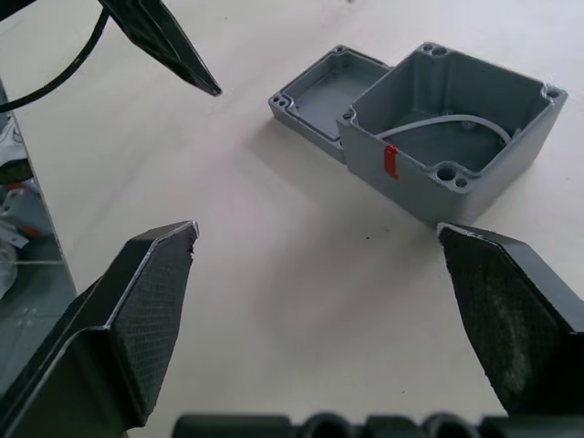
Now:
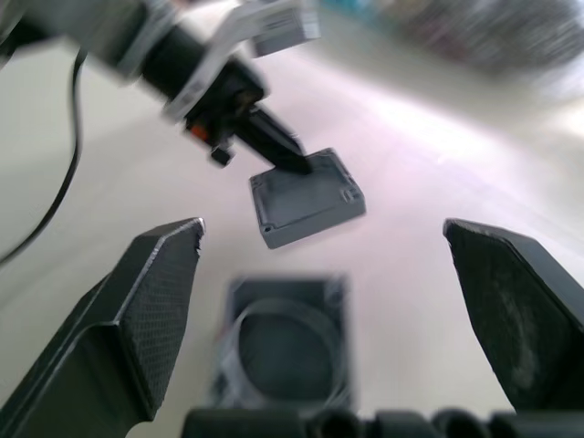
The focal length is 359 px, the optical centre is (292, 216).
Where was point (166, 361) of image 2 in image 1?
on the gripper
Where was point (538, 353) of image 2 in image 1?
on the gripper
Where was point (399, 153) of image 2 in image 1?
out of view
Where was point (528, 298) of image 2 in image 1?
on the gripper
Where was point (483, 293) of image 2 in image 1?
on the gripper
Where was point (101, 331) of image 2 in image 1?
on the gripper
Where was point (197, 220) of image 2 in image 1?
on the gripper
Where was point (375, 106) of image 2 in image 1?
out of view
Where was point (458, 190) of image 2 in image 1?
out of view
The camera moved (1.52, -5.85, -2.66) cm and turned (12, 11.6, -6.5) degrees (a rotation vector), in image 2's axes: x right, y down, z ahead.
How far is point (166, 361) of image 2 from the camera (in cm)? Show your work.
Same point in image 1: it moves with the camera, so can't triangulate
Estimated depth ~ 7.5 cm
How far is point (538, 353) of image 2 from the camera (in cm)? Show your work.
Same point in image 1: it moves with the camera, so can't triangulate
Estimated depth ~ 6.4 cm
